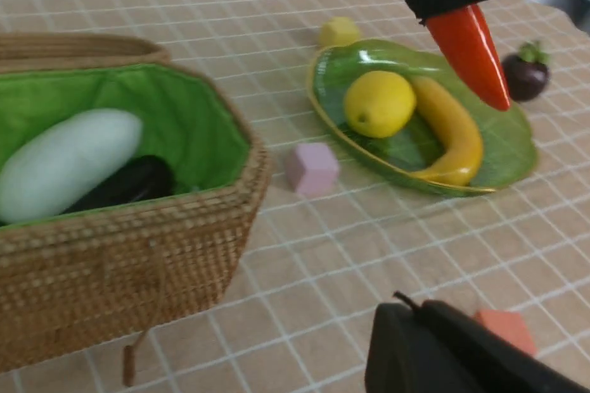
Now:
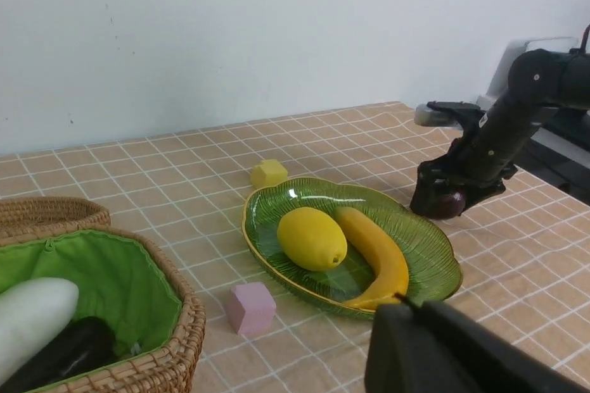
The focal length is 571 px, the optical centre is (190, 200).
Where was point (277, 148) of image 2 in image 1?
[350, 9]
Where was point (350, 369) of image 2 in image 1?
[408, 240]
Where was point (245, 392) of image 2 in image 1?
[299, 247]
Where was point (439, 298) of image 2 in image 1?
[509, 181]
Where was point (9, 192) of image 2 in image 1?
[64, 29]
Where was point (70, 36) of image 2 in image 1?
out of view
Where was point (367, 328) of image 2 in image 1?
[430, 202]
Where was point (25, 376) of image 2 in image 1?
[90, 203]
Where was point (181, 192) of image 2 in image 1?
[243, 46]
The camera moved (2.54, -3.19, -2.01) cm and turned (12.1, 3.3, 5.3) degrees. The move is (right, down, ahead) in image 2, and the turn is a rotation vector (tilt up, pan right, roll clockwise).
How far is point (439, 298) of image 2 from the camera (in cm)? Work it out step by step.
Same point in image 1: (509, 181)
Lens distortion: small
Without the rotation = (509, 181) rotated by (-12.1, -3.3, -5.3) degrees = (472, 274)
Parallax in x = 472 - 439 = 33 px
Pixels from centre = 472 - 190 = 282 px
Depth = (focal length × move right - pixels from centre × move ahead) / parallax = (571 × 2.54 - 282 × (-2.01)) / 33 = (1450.34 - (-566.82)) / 33 = 2017.16 / 33 = 61.1 cm
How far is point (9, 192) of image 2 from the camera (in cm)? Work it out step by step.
Same point in image 1: (64, 29)
Lens distortion: small
Without the rotation = (64, 29) rotated by (-12.1, -3.3, -5.3) degrees = (25, 166)
Parallax in y = 166 - 192 = -26 px
Pixels from centre = 166 - 200 = -34 px
Depth = (focal length × move down - pixels from centre × move ahead) / parallax = (571 × (-3.19) - (-34) × (-2.01)) / (-26) = (-1821.49 - 68.34) / (-26) = -1889.83 / (-26) = 72.7 cm
